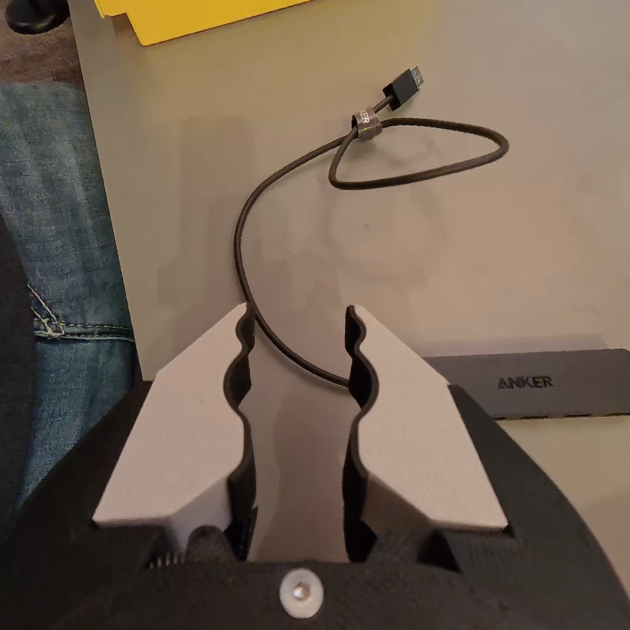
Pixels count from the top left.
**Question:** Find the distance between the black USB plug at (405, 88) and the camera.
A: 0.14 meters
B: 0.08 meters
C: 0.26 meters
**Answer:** C: 0.26 meters

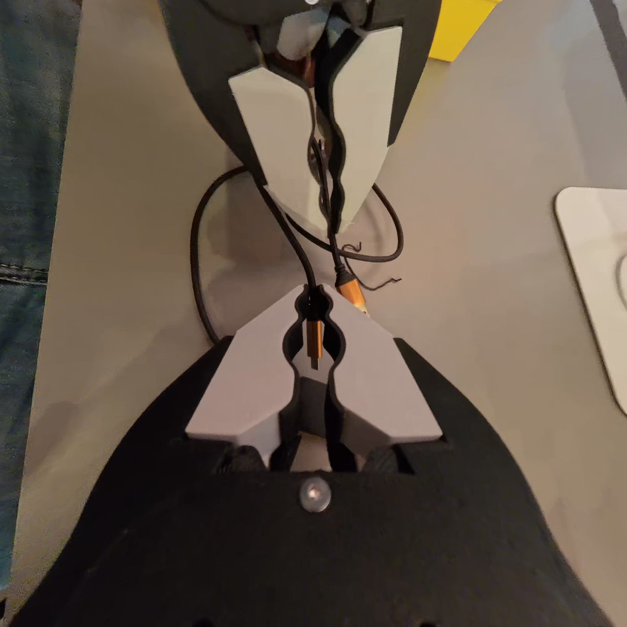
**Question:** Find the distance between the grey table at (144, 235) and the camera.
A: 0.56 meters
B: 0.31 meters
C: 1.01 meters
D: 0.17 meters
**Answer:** D: 0.17 meters

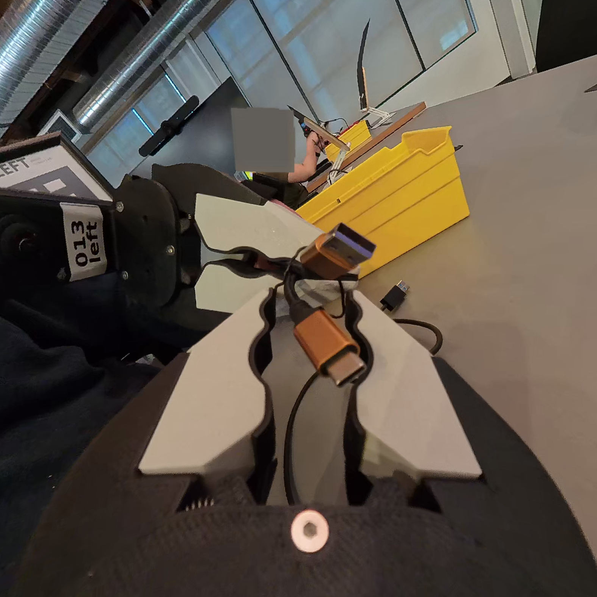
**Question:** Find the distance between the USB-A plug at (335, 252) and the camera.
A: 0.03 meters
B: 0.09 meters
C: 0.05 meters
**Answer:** B: 0.09 meters

